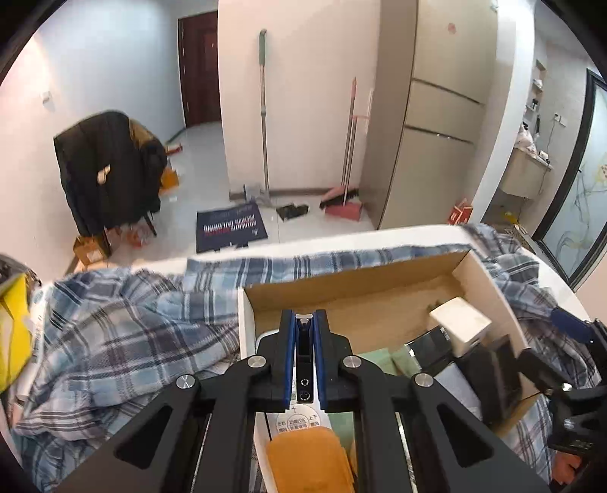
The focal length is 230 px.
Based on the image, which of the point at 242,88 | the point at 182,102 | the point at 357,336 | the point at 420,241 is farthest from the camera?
the point at 182,102

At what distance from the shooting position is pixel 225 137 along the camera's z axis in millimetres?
1277

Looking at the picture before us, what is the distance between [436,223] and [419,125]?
721 mm

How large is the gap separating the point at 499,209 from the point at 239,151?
8.732 ft

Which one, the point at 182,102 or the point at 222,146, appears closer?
the point at 222,146

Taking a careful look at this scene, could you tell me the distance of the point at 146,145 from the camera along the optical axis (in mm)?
875

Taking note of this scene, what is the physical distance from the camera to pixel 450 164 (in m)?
1.044

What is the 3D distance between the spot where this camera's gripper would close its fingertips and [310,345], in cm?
2.3

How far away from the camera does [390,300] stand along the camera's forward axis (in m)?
0.210

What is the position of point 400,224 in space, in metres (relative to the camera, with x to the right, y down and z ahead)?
(0.599, -0.197, 1.347)

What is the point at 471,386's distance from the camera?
0.445 feet

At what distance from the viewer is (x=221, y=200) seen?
1.638 meters

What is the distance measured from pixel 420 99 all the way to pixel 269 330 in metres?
1.144

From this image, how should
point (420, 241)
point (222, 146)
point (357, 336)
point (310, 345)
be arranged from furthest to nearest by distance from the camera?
point (222, 146)
point (420, 241)
point (357, 336)
point (310, 345)

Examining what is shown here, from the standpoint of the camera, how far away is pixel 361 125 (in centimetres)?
130.3

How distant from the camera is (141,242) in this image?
49.54 inches

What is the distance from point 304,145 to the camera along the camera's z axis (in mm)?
1385

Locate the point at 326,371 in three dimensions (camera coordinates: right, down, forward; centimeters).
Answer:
(0.9, 4.3, 7.9)

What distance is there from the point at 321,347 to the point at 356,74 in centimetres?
151.8

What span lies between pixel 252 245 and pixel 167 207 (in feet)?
2.903

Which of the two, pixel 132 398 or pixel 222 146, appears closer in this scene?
pixel 132 398

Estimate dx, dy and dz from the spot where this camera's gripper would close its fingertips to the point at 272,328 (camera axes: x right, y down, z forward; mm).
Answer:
(-25, 26, 55)

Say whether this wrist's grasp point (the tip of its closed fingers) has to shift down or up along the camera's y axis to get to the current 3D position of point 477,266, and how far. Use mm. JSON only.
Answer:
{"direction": "up", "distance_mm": 24}

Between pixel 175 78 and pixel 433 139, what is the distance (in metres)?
3.808

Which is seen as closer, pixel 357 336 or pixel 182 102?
pixel 357 336

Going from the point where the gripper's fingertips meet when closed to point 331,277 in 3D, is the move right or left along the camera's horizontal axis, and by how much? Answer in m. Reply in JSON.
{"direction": "right", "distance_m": 0.023}

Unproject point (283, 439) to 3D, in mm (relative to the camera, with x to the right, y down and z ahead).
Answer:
(-11, 103, 101)
